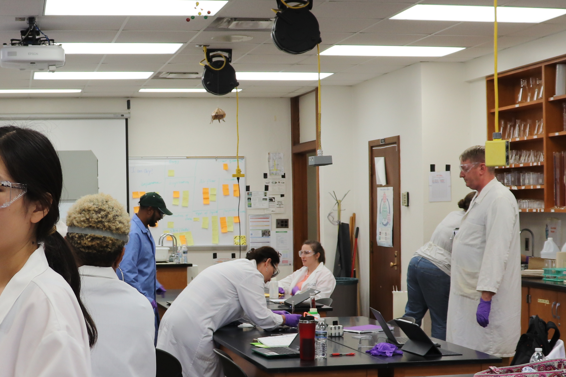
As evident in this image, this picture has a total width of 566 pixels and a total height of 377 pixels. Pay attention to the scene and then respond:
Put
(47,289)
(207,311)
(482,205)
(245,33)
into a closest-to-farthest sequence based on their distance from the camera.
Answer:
(47,289), (207,311), (482,205), (245,33)

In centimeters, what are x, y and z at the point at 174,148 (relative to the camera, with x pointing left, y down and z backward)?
(151, -55, -1147)

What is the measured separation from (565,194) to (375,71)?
113 inches

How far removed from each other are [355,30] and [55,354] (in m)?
6.47

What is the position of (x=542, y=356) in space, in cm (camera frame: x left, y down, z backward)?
(-93, 62, -318)

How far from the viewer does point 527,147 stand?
28.5 feet

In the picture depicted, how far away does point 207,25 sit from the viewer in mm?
7040

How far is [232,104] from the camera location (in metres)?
11.8

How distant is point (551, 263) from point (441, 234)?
2023 mm

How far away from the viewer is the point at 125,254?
19.2 ft

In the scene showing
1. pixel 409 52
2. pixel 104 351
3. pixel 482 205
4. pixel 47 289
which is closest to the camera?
pixel 47 289

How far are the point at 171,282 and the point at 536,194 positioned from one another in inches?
160

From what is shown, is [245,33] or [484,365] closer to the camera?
[484,365]

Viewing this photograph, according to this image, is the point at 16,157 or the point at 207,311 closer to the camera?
the point at 16,157

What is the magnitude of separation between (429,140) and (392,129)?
2.83 ft

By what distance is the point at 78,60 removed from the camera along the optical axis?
329 inches

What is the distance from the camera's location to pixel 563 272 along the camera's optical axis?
756 centimetres

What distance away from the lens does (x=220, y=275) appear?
5.05m

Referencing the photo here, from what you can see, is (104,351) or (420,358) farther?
(420,358)

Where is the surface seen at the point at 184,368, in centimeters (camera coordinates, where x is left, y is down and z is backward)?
(58, 106, -479)

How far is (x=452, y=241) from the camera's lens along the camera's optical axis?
682 cm

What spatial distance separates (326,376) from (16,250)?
2.83 metres

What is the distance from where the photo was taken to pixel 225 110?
1173 cm
